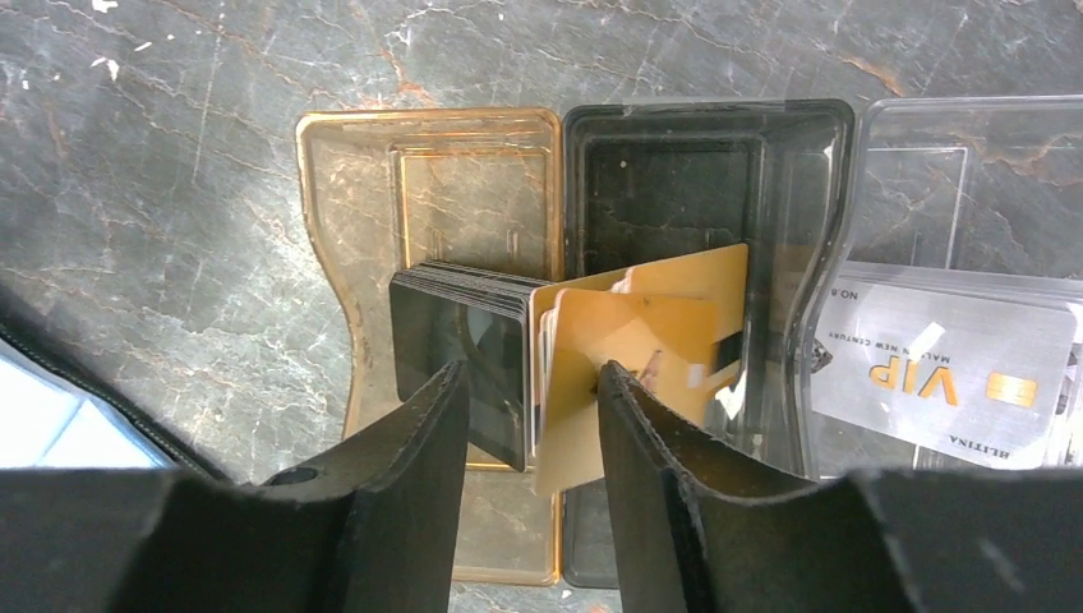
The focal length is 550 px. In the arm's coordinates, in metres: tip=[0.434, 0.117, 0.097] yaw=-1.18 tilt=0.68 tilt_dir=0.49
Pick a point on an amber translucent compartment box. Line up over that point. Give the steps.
Amber translucent compartment box: at (431, 184)
Going straight down, the gripper lands at: (533, 366)
Offset right in the picture ≈ -0.051 m
Offset up in the picture ≈ 0.049 m
Picture right, in the arm's axes = (cos(yaw), sin(yaw)) = (cos(-1.18), sin(-1.18)) = (0.381, -0.925)
Picture up, in the arm's axes = (-sin(yaw), cos(yaw)) = (0.925, 0.381)
Move = offset right × picture right + offset up × picture up = -0.051 × (0.381, -0.925) + 0.049 × (0.925, 0.381) = (0.026, 0.066) m
New position = tip + move = (0.434, 0.117) + (0.026, 0.066) = (0.460, 0.183) m
Distance to move = √(0.026² + 0.066²) = 0.071 m
Lined up before the move (within 0.02 m)? 0.071 ≥ 0.02, so no
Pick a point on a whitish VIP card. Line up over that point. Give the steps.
Whitish VIP card: at (941, 364)
Going straight down, the gripper lands at: (533, 366)
Offset right in the picture ≈ 0.126 m
Offset up in the picture ≈ -0.006 m
Picture right, in the arm's axes = (cos(yaw), sin(yaw)) = (cos(-1.18), sin(-1.18)) = (0.381, -0.925)
Picture up, in the arm's axes = (-sin(yaw), cos(yaw)) = (0.925, 0.381)
Move = offset right × picture right + offset up × picture up = 0.126 × (0.381, -0.925) + (-0.006) × (0.925, 0.381) = (0.042, -0.119) m
New position = tip + move = (0.434, 0.117) + (0.042, -0.119) = (0.476, -0.002) m
Distance to move = √(0.042² + (-0.119)²) = 0.126 m
Lined up before the move (within 0.02 m)? 0.126 ≥ 0.02, so no
